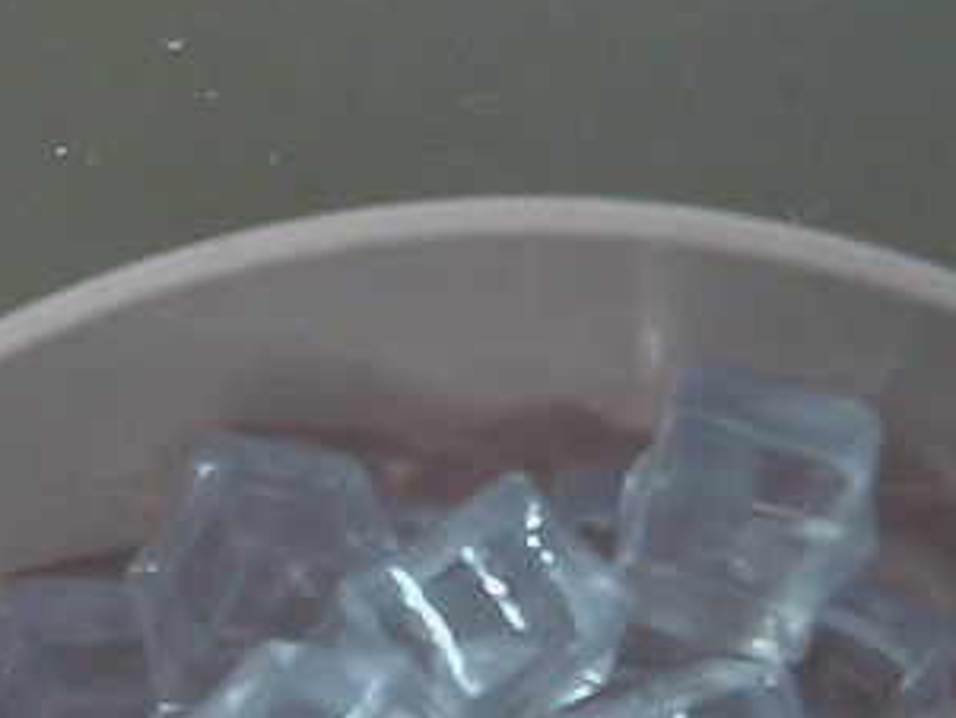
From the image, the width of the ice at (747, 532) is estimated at 3 cm.
